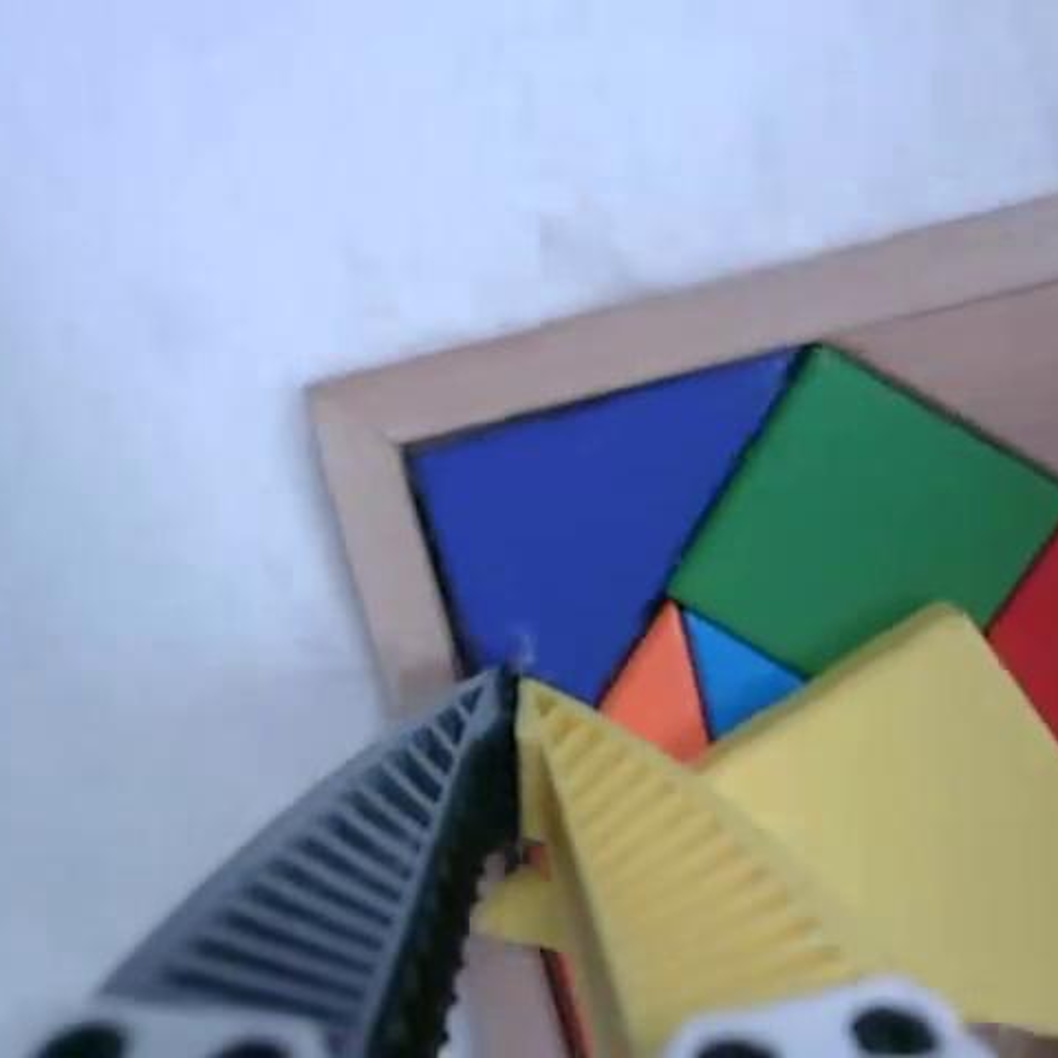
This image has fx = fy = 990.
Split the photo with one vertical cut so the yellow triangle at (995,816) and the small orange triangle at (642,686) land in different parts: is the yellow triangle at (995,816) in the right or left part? right
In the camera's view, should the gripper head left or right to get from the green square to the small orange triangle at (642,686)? left
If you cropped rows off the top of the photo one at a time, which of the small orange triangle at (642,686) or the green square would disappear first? the green square
